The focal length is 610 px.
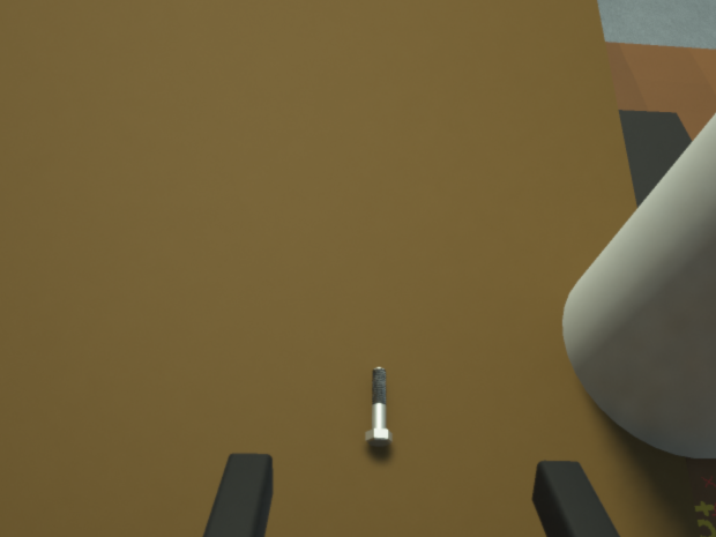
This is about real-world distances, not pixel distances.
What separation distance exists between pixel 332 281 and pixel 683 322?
3.85 inches

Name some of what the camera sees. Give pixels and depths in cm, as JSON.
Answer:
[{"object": "bolt", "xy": [379, 411], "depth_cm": 16.4}]

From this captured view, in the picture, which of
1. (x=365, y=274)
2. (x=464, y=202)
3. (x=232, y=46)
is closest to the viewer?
(x=365, y=274)

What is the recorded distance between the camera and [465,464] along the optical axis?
165 millimetres

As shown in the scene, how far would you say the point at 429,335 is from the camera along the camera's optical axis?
0.186m

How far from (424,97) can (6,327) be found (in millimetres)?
170

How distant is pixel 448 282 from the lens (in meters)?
0.198

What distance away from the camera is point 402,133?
0.767 feet

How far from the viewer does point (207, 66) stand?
0.783 ft

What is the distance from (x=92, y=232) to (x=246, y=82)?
87 millimetres

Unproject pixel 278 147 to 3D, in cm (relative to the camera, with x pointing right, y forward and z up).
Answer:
(-2.8, 22.0, 4.4)

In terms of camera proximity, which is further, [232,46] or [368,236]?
[232,46]

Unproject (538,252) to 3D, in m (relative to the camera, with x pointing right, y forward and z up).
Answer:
(0.063, 0.210, 0.006)

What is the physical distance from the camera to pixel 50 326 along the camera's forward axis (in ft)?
0.556

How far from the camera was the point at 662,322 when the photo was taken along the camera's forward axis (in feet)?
0.488

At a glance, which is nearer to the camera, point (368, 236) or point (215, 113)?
point (368, 236)

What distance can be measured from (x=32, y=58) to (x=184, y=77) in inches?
2.16

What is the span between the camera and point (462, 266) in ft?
0.664
